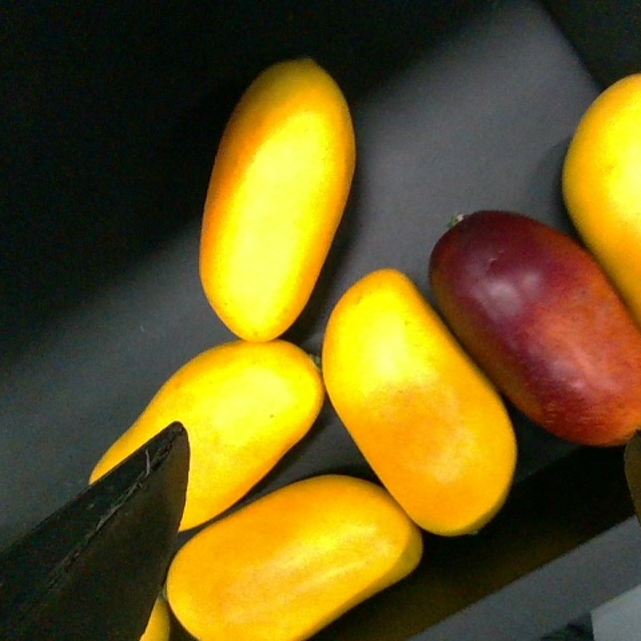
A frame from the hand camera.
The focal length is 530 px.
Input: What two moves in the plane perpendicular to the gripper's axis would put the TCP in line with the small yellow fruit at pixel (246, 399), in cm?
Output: Left by 5.5 cm, down by 6.1 cm.
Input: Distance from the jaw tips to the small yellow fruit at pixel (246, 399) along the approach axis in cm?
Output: 9.2 cm.
